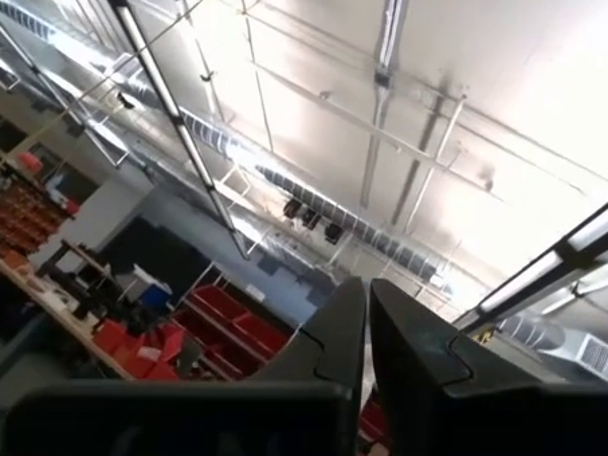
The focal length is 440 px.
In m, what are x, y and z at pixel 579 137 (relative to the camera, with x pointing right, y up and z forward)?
(1.457, 0.480, 2.194)

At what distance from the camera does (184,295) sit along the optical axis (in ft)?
17.11

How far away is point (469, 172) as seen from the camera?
9.662 feet

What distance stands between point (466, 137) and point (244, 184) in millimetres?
3008

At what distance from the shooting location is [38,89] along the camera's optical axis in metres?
5.11

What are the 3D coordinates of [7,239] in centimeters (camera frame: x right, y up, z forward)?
(-302.5, -11.7, 460.7)

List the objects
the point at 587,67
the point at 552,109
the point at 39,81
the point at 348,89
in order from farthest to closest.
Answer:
1. the point at 39,81
2. the point at 348,89
3. the point at 552,109
4. the point at 587,67

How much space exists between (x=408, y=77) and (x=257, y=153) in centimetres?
203.4

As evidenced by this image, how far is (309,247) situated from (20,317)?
2.98m

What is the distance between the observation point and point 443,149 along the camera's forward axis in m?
2.91

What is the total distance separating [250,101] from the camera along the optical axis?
147.77 inches

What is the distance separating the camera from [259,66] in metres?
3.27

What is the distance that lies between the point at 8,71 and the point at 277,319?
4.11 metres

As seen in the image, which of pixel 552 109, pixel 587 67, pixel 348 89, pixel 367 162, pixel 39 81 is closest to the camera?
pixel 587 67

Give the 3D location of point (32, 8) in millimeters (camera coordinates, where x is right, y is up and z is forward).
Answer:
(-2462, 1999, 4079)

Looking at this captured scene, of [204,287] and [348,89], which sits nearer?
[348,89]

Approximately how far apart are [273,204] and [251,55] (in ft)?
7.29

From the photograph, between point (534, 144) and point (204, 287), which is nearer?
point (534, 144)

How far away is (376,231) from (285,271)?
174.9 cm

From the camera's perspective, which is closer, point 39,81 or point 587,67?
point 587,67

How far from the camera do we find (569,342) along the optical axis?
3981mm

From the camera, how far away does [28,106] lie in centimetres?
508.9

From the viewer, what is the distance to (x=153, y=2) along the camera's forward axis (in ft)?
10.72
